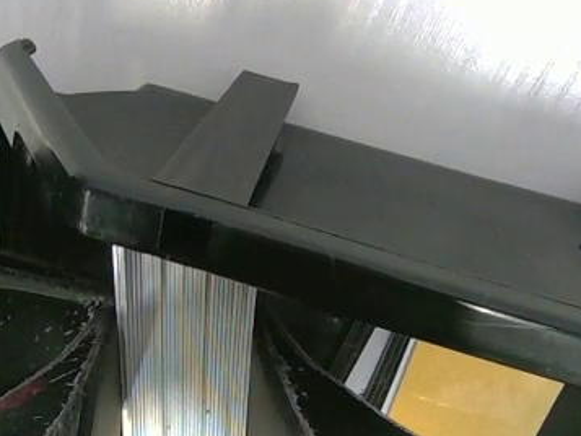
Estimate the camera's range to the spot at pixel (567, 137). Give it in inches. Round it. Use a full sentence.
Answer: In this image, the depth of the spot at pixel (567, 137) is roughly 6 inches.
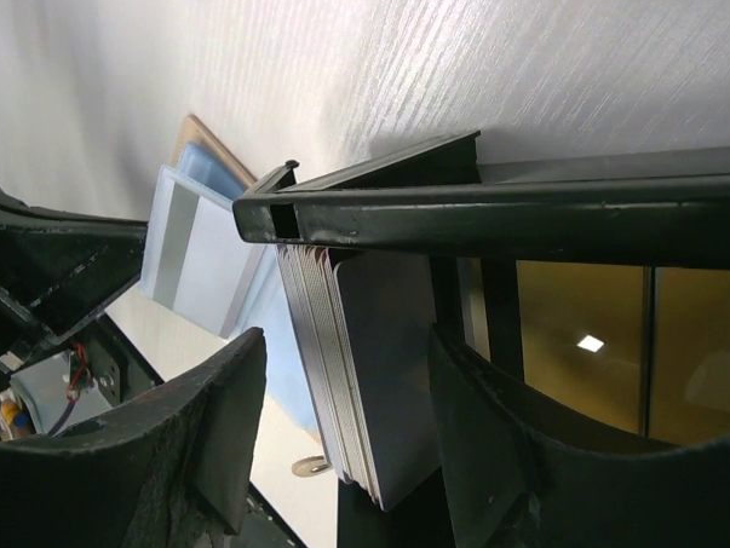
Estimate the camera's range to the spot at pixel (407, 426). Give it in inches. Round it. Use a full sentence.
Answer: In this image, the depth of the spot at pixel (407, 426) is roughly 5 inches.
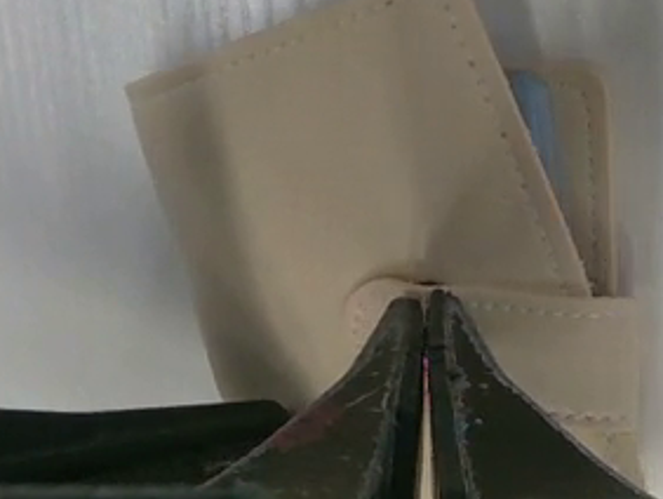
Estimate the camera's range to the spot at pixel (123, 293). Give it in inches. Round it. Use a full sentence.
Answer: In this image, the depth of the spot at pixel (123, 293) is roughly 8 inches.
